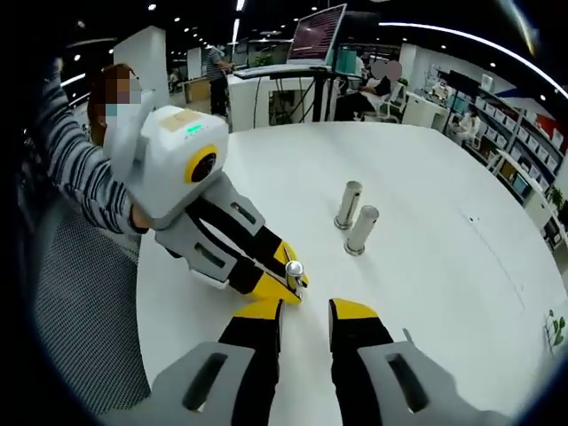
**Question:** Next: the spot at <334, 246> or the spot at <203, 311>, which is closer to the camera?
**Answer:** spot at <203, 311>

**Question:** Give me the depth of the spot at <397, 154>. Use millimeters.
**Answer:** 419

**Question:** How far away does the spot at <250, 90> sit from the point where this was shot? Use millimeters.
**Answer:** 1506

